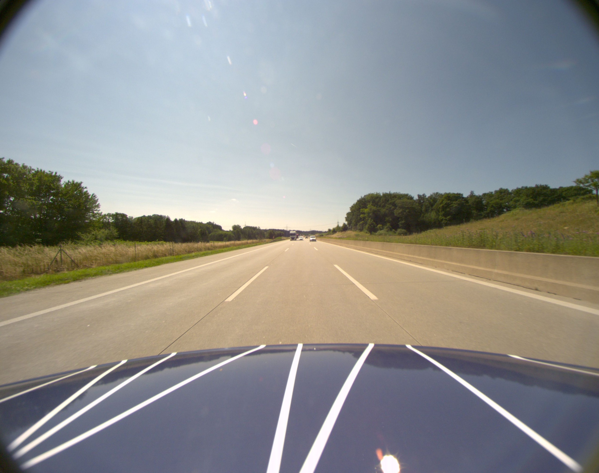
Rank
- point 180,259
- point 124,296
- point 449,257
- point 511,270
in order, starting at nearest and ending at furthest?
point 511,270 < point 124,296 < point 449,257 < point 180,259

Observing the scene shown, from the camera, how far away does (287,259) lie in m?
15.6

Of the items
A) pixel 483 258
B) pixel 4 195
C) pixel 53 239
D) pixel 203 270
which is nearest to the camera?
pixel 483 258

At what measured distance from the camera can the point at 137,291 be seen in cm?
694

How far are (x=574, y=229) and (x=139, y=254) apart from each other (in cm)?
4822

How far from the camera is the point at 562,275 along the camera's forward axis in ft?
15.9

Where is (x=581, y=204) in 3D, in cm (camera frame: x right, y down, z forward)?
(4153, -511, 3115)

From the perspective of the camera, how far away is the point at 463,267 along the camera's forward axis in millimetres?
7749

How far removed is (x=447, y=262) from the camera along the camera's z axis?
8718 mm

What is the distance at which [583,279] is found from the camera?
4471 millimetres

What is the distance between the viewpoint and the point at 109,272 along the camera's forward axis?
1182 cm

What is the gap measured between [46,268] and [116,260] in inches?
149

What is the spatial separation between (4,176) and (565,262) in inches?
2119

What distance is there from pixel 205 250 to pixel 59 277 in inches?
718

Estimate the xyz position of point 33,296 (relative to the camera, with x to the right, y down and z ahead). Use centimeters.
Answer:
(-848, 184, 668)

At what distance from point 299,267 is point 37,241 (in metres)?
42.0

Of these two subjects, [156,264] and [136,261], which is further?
[136,261]

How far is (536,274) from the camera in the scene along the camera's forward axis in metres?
5.35

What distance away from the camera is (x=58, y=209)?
35.0 metres

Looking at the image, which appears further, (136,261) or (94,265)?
(136,261)

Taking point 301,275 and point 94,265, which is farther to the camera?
point 94,265

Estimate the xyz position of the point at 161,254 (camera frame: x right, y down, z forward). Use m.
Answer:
(-13.01, 1.50, 19.62)

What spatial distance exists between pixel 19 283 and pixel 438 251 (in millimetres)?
18516
